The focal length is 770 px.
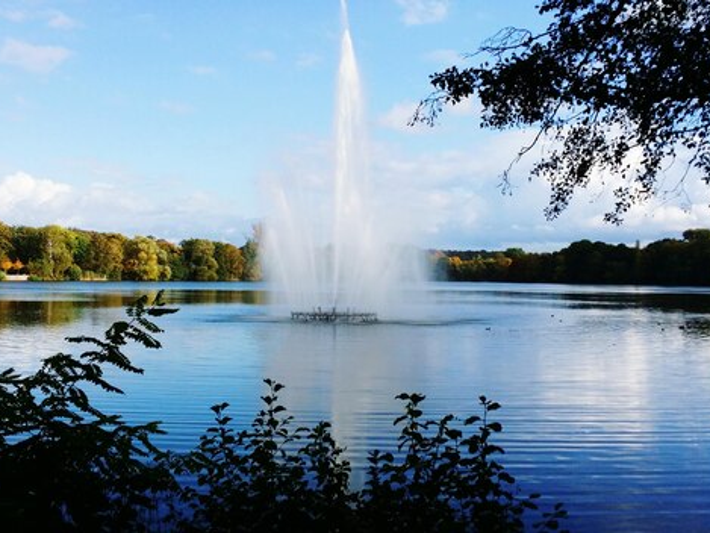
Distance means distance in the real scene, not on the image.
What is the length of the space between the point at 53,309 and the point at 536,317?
1107 inches

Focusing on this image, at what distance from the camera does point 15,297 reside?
60.2 meters

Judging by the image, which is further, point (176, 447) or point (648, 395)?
point (648, 395)

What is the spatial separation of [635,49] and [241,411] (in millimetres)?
9567

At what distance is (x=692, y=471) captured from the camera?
9.98 m

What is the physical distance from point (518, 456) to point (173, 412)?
241 inches

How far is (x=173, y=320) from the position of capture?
122ft

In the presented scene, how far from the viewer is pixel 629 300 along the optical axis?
73.1 metres

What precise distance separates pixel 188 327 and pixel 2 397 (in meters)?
29.0

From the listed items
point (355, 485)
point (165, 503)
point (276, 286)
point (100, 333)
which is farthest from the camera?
point (276, 286)

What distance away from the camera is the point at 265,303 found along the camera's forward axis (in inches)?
2195

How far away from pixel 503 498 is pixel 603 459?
3.07 meters

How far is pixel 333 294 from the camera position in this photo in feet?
135

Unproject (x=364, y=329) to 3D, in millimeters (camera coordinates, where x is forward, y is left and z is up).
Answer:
(32157, -373, -2629)

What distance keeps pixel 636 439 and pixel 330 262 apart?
2921 cm

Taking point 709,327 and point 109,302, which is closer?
point 709,327

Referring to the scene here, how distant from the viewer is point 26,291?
2971 inches

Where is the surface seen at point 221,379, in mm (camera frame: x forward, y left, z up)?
(17964, 3135, -2653)

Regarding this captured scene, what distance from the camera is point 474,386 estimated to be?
1787cm

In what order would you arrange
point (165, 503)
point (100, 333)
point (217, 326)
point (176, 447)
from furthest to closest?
point (217, 326)
point (100, 333)
point (176, 447)
point (165, 503)

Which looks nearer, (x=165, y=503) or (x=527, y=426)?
(x=165, y=503)

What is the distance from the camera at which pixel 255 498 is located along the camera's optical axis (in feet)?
18.9

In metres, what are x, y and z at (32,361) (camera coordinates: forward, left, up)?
(20.77, 8.84, -2.60)
